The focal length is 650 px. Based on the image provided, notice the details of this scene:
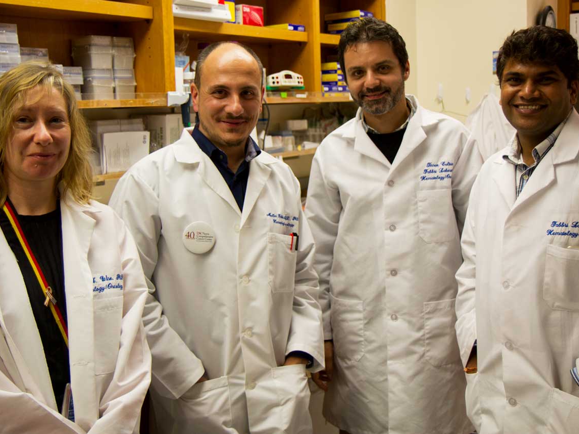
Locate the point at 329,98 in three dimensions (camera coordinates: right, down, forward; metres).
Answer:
(0.21, -0.63, 3.41)

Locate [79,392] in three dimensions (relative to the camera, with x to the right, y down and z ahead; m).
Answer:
(-0.42, 0.35, 1.30)

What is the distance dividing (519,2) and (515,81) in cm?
265

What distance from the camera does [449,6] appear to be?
422 cm

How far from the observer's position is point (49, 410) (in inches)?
48.8

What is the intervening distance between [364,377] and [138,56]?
1.54 meters

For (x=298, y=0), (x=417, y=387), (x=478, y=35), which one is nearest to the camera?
(x=417, y=387)

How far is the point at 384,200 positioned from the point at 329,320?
43cm

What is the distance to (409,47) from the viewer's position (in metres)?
4.34

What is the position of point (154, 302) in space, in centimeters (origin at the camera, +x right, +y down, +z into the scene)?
(-34, 21, 162)

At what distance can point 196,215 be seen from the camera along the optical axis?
5.45 feet

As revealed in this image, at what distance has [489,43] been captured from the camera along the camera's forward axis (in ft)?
13.4

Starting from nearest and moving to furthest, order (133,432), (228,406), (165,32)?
(133,432)
(228,406)
(165,32)

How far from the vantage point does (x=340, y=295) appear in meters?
2.05

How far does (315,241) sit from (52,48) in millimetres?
1311

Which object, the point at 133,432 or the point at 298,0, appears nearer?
the point at 133,432

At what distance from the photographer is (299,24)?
3.33 meters

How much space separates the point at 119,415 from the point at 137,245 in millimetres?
461

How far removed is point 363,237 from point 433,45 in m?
2.73

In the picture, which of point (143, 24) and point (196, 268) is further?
point (143, 24)

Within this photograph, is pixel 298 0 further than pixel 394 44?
Yes

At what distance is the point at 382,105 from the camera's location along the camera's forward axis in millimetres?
1959

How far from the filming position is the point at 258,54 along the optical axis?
3.41 meters
